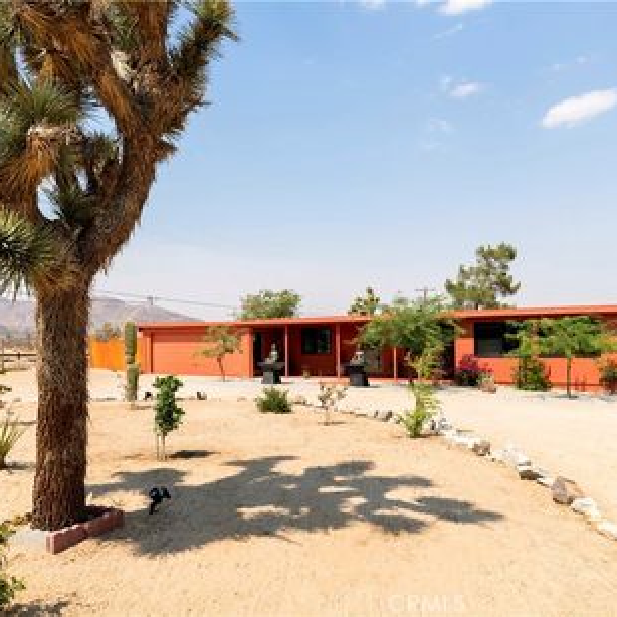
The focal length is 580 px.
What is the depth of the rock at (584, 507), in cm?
714.8
